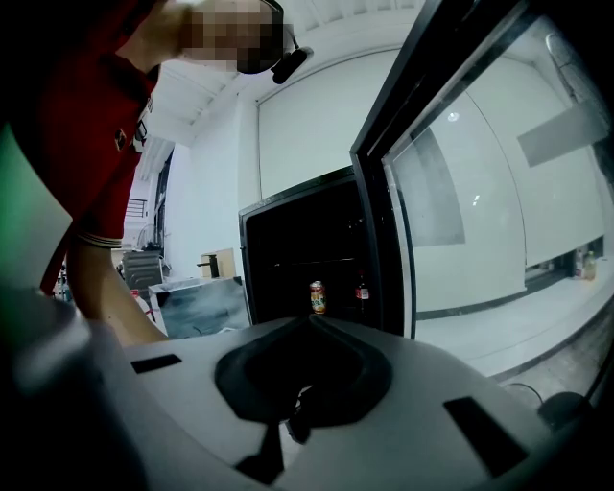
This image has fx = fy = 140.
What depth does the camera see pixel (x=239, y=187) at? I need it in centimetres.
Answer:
Pixel (x=239, y=187) sits about 107.3 cm away.
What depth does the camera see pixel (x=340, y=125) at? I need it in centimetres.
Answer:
Pixel (x=340, y=125) sits about 89.8 cm away.
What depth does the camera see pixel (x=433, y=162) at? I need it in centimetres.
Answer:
Pixel (x=433, y=162) sits about 11.2 cm away.
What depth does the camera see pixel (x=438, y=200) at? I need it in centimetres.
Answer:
Pixel (x=438, y=200) sits about 12.0 cm away.
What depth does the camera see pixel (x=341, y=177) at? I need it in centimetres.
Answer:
Pixel (x=341, y=177) sits about 27.5 cm away.
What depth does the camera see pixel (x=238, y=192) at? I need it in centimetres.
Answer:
Pixel (x=238, y=192) sits about 106.2 cm away.
